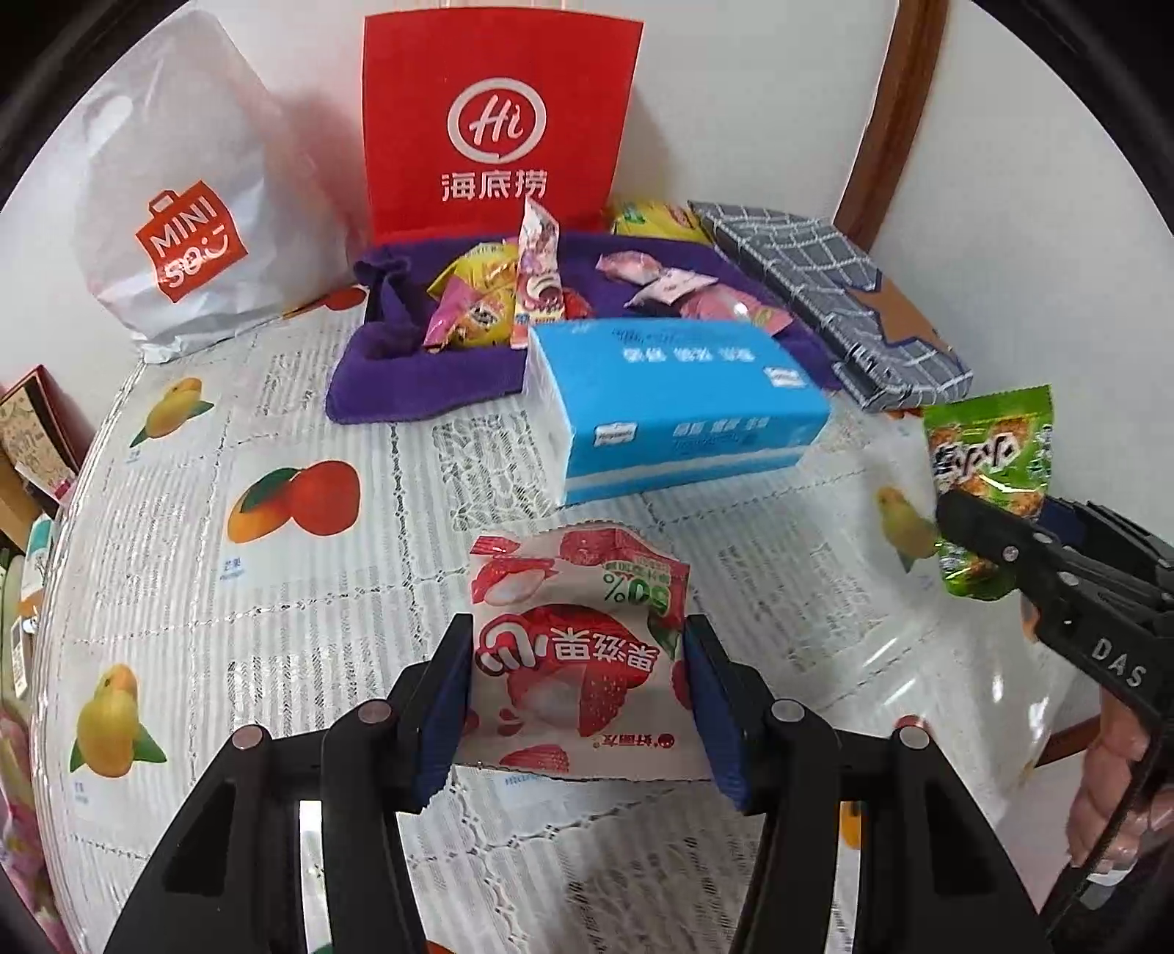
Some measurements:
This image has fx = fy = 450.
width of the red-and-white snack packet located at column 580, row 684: 5.0 cm
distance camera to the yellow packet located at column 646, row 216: 41.1 cm
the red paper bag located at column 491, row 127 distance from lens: 27.0 cm
